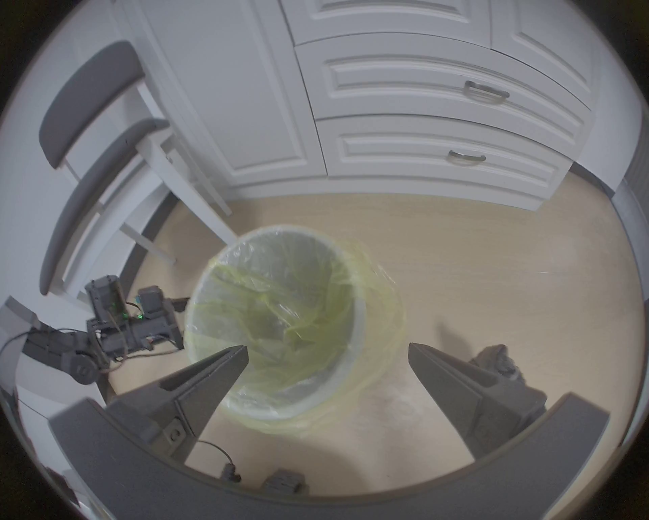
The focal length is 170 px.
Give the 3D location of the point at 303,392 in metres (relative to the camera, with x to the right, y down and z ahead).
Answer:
(-0.021, 0.125, 0.141)

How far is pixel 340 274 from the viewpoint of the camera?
0.200 metres

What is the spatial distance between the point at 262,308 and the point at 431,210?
53.6 centimetres

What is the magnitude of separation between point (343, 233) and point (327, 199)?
0.161 meters

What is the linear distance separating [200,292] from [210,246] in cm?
48.8

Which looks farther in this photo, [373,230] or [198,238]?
[198,238]

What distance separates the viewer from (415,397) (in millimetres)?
277

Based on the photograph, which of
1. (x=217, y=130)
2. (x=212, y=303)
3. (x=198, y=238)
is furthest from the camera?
(x=198, y=238)

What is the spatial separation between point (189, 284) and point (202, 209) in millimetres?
429

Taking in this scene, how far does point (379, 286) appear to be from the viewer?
17.6 centimetres

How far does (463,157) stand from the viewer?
345 mm

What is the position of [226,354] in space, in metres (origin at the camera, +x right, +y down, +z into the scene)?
(-0.047, 0.045, 0.071)

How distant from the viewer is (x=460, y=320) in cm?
32.7

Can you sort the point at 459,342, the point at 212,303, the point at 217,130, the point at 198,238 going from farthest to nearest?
the point at 198,238
the point at 217,130
the point at 459,342
the point at 212,303

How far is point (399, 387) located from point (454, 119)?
1.975 ft

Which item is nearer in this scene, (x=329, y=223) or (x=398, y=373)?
(x=398, y=373)

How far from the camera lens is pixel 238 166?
0.528 metres

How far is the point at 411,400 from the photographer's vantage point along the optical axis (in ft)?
0.906

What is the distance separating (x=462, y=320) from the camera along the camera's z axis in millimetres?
325

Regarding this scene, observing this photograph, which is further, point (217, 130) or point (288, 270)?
point (217, 130)

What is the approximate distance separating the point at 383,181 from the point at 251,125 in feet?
1.392

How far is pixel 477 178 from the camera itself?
0.384 metres

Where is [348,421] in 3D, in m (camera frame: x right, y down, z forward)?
(0.049, 0.331, 0.280)
